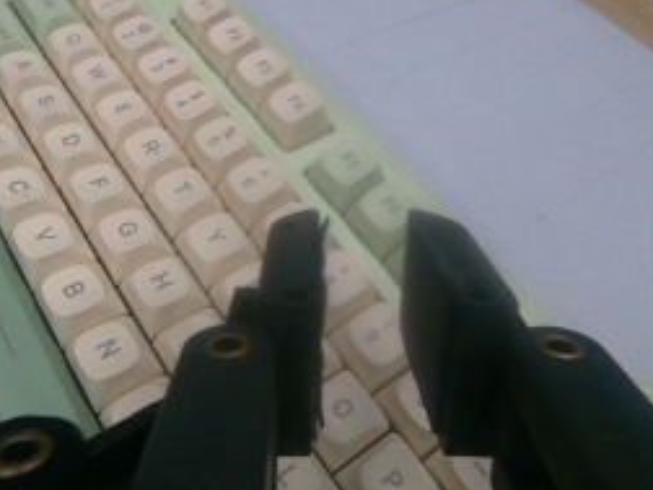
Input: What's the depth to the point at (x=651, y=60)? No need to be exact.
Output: Its depth is about 30 cm.
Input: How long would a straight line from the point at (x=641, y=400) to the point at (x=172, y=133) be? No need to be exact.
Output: It's about 15 cm.
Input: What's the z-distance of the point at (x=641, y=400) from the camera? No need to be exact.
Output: I'd say 6 cm.
